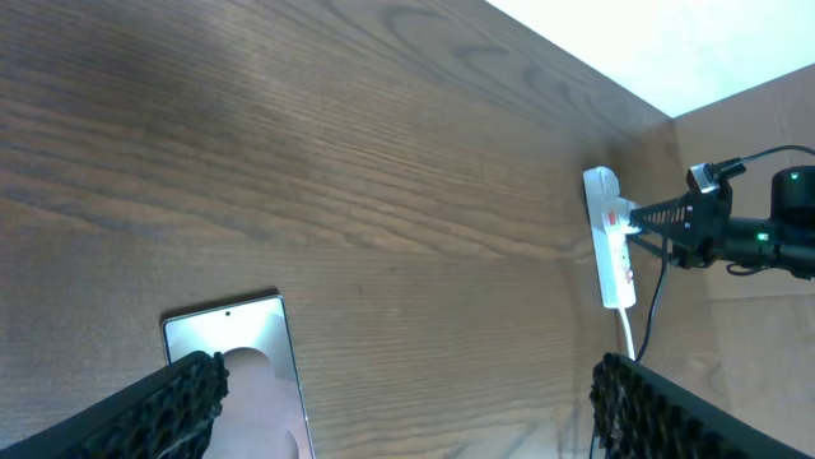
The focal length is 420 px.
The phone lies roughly 21.4 cm from the fingertips.
